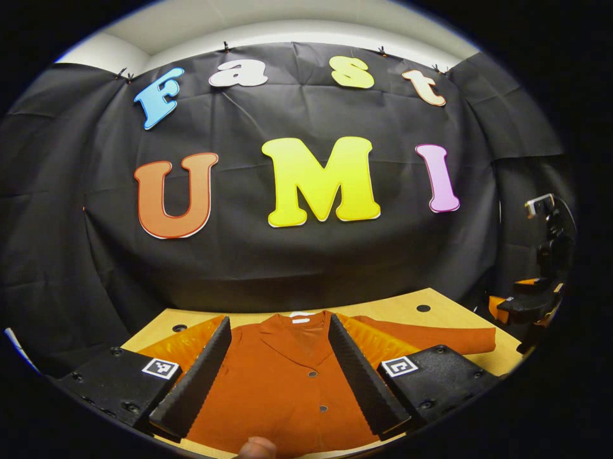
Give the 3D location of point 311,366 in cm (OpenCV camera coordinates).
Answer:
(2.2, 34.9, 36.4)

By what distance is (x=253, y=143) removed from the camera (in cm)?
57.7

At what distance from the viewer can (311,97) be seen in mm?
591

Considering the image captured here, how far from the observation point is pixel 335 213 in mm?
608

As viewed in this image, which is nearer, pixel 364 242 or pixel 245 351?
pixel 245 351

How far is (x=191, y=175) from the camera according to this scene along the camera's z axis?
0.56 meters

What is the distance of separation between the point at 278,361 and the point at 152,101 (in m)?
1.14

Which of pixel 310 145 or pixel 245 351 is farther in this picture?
pixel 310 145

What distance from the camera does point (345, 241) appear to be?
24.12 inches

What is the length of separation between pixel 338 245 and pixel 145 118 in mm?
938

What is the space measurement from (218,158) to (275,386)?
71.7cm

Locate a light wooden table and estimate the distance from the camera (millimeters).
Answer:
[399,305], 598 millimeters

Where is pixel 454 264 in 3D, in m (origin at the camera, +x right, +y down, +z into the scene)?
(0.633, 0.157, 0.684)

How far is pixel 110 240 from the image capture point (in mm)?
491

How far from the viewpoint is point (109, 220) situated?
0.48m

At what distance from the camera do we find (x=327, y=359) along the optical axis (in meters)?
0.39

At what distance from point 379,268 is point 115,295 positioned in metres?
1.01
